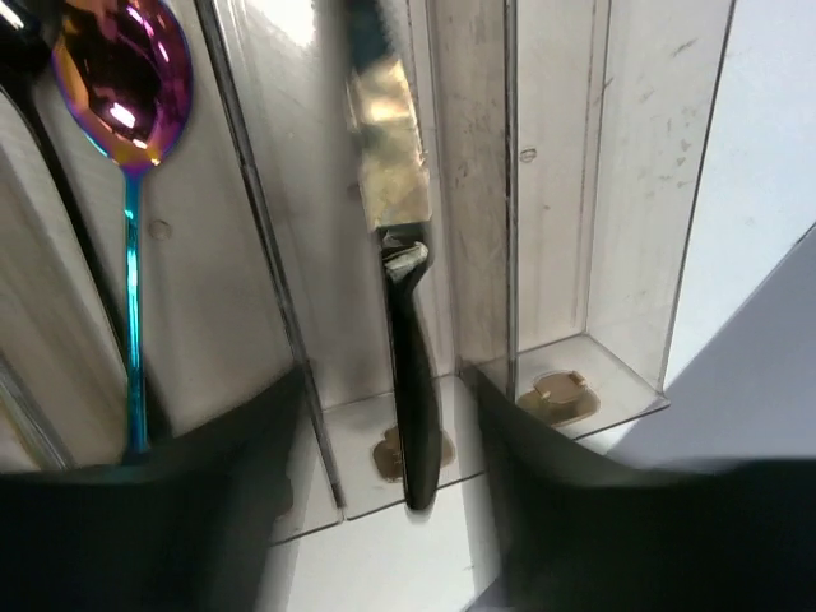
1. How far is the iridescent spoon located at (123, 66) in front of your fingers, counting only the direction they point? Use millimetres.
68 millimeters
2. In gripper-forward terms, how far away is the dark spoon located at (29, 22) from the tips? Use millimetres.
73 millimeters
3. Tell me the sideways distance I'd have to cover to line up with the iridescent spoon located at (123, 66). Use millimetres.
left 80 millimeters
